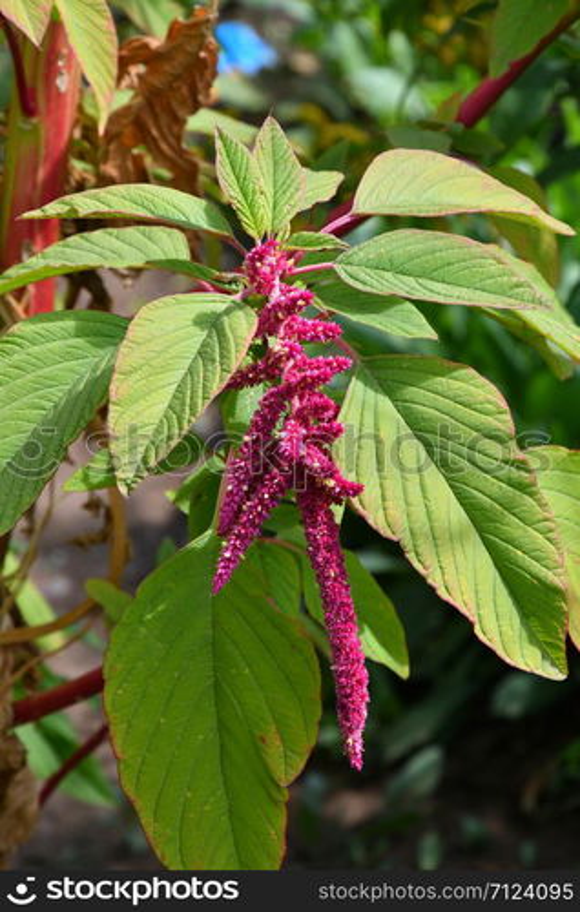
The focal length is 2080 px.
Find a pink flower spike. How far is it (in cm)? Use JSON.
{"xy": [338, 617], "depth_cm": 88.4}
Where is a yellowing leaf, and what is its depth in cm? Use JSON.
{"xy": [460, 498], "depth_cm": 91.1}
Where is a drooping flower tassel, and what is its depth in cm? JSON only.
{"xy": [298, 467], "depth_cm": 86.6}
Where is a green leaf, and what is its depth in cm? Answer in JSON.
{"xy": [208, 714], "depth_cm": 97.9}
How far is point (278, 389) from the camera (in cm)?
87.1
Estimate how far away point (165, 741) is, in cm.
97.4
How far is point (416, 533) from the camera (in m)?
0.898
